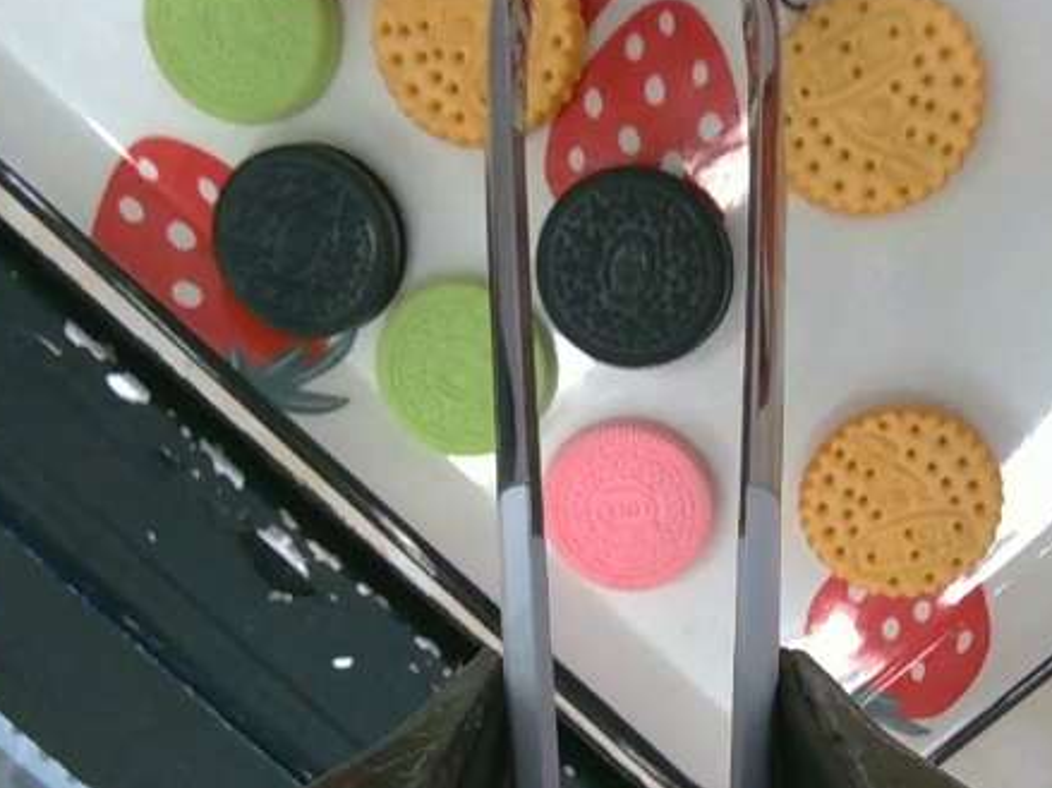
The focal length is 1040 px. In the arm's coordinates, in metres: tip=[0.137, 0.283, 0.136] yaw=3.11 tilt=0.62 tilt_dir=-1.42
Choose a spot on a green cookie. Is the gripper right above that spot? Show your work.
Green cookie: at (240, 27)
Spot straight below the gripper: (715, 492)
Error right in the picture ≈ -0.111 m
Error up in the picture ≈ 0.108 m
Picture right, in the arm's axes = (cos(yaw), sin(yaw)) = (cos(3.11), sin(3.11)) = (-1.000, 0.032)
Picture up, in the arm's axes = (-sin(yaw), cos(yaw)) = (-0.032, -1.000)
Move = error right * picture right + error up * picture up = -0.111 * (-1.000, 0.032) + 0.108 * (-0.032, -1.000) = (0.108, -0.112) m
Goal = tip + move = (0.137, 0.283) + (0.108, -0.112) = (0.245, 0.171) m
Length of the move = sqrt(0.108^2 + (-0.112)^2) = 0.156 m
Lined up (within 0.02 m)? 0.156 >= 0.02, so no
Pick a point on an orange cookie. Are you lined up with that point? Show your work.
Orange cookie: at (897, 508)
Spot straight below the gripper: (715, 492)
Error right in the picture ≈ 0.045 m
Error up in the picture ≈ -0.002 m
Picture right, in the arm's axes = (cos(yaw), sin(yaw)) = (cos(3.11), sin(3.11)) = (-1.000, 0.032)
Picture up, in the arm's axes = (-sin(yaw), cos(yaw)) = (-0.032, -1.000)
Move = error right * picture right + error up * picture up = 0.045 * (-1.000, 0.032) + (-0.002) * (-0.032, -1.000) = (-0.045, 0.003) m
Goal = tip + move = (0.137, 0.283) + (-0.045, 0.003) = (0.092, 0.286) m
Length of the move = sqrt((-0.045)^2 + 0.003^2) = 0.045 m
Lined up (within 0.02 m)? 0.045 >= 0.02, so no
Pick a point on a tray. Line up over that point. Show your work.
Tray: at (954, 302)
Spot straight below the gripper: (715, 492)
Error right in the picture ≈ 0.056 m
Error up in the picture ≈ 0.048 m
Picture right, in the arm's axes = (cos(yaw), sin(yaw)) = (cos(3.11), sin(3.11)) = (-1.000, 0.032)
Picture up, in the arm's axes = (-sin(yaw), cos(yaw)) = (-0.032, -1.000)
Move = error right * picture right + error up * picture up = 0.056 * (-1.000, 0.032) + 0.048 * (-0.032, -1.000) = (-0.058, -0.046) m
Goal = tip + move = (0.137, 0.283) + (-0.058, -0.046) = (0.079, 0.237) m
Length of the move = sqrt((-0.058)^2 + (-0.046)^2) = 0.074 m
Lined up to begin with (within 0.02 m)? 0.074 >= 0.02, so no
